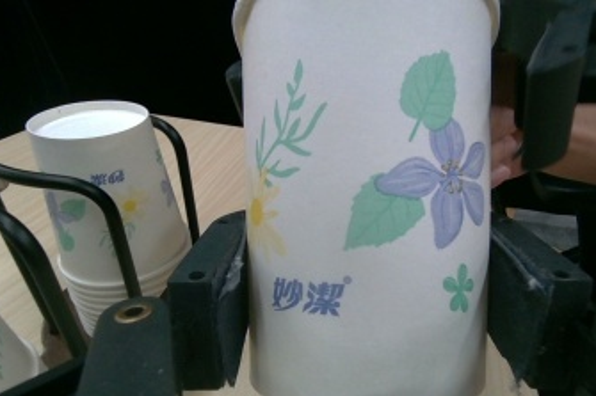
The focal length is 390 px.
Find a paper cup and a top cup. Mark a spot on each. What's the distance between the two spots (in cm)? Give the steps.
Paper cup: pixel (367, 89), depth ≈ 6.9 cm
Top cup: pixel (95, 144), depth ≈ 17.2 cm
Difference across the image ≈ 11.0 cm
Depth difference = 17.2 - 6.9 = 10.3 cm
Distance = √(difference across the image² + depth difference²) = √(11.0² + 10.3²) = 15.1 cm
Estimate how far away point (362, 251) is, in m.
0.071
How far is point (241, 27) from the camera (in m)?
0.085
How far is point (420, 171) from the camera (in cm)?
7.1
